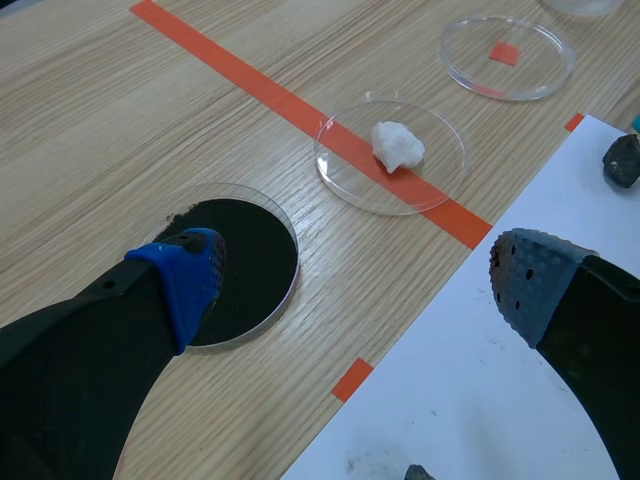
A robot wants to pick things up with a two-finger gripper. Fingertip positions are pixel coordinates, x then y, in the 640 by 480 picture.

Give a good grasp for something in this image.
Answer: [[351, 142], [440, 159]]

